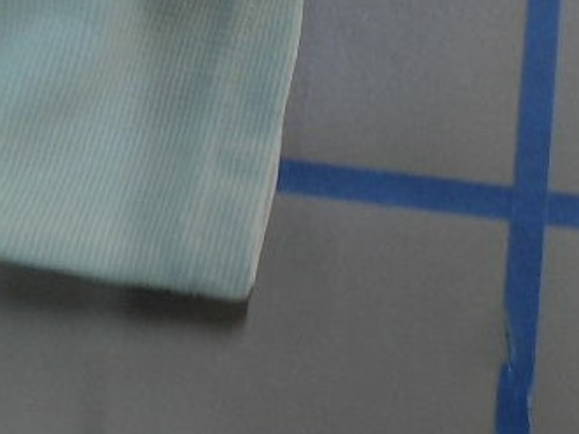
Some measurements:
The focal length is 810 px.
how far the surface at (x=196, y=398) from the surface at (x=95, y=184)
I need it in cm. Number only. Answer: 6.7
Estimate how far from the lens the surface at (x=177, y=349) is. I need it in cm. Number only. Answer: 22.8
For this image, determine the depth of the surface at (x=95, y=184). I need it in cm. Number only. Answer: 22.4
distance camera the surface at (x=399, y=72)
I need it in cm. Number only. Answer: 24.8
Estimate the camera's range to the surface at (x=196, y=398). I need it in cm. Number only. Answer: 22.6
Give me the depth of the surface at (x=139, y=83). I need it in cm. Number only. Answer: 22.9
